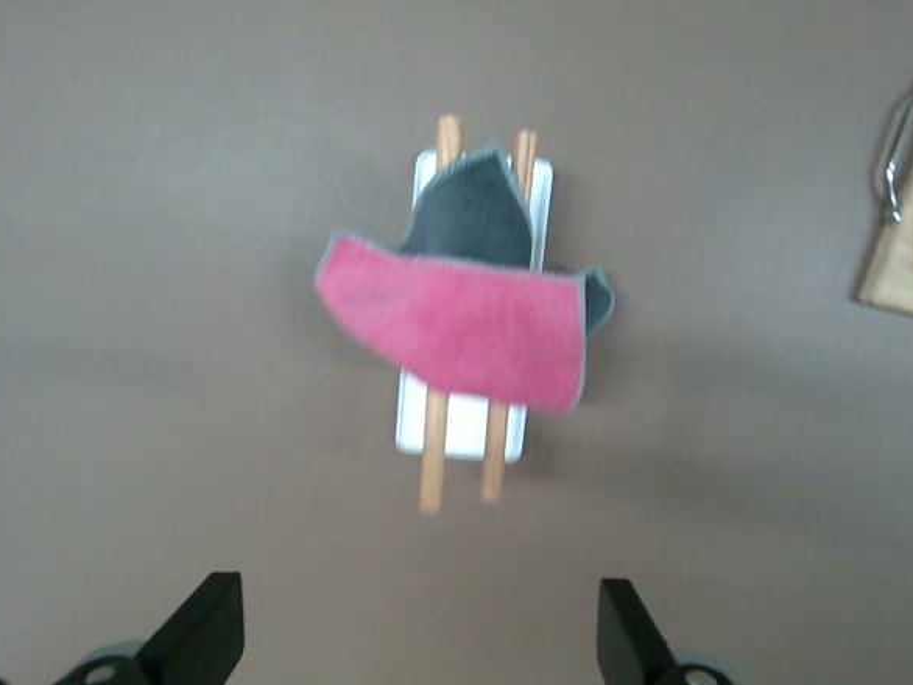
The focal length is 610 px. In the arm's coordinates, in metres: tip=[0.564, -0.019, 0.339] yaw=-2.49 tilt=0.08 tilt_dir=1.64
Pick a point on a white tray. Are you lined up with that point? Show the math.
White tray: pixel (466, 411)
Going straight down, the gripper lands at: (465, 391)
Offset right in the picture ≈ 0.000 m
Offset up in the picture ≈ -0.016 m
Picture right, in the arm's axes = (cos(yaw), sin(yaw)) = (cos(-2.49), sin(-2.49)) = (-0.795, -0.606)
Picture up, in the arm's axes = (-sin(yaw), cos(yaw)) = (0.606, -0.795)
Move = offset right · picture right + offset up · picture up = 0.000 · (-0.795, -0.606) + (-0.016) · (0.606, -0.795) = (-0.010, 0.013) m
Goal = tip + move = (0.564, -0.019) + (-0.010, 0.013) = (0.554, -0.006) m
Distance to move = √((-0.010)² + 0.013²) = 0.016 m
Lined up (within 0.02 m)? 0.016 < 0.02, so yes
